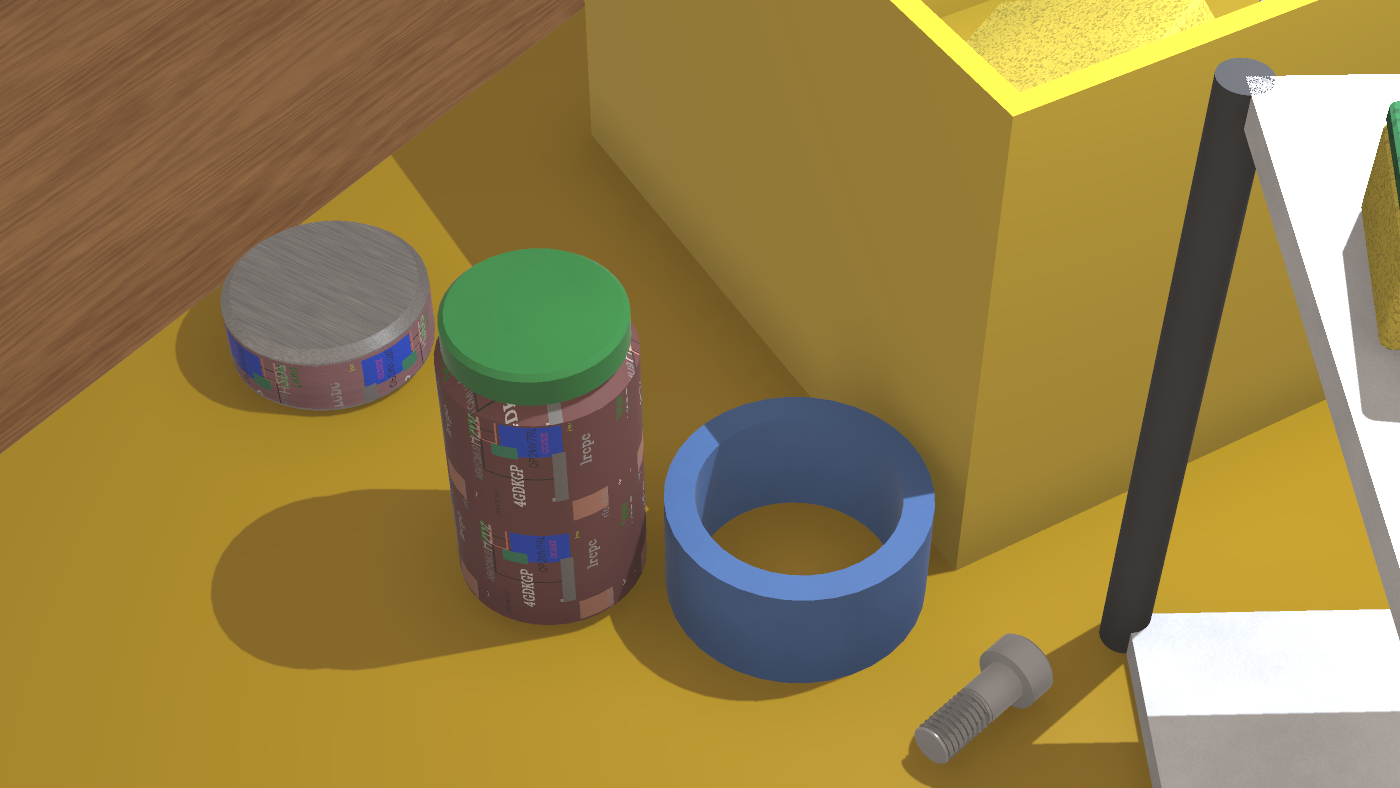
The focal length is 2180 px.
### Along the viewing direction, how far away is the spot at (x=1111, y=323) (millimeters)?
775 millimetres.

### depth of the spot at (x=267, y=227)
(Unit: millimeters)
2200 millimetres.

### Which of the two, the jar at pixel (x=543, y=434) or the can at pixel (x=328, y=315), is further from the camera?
The can.

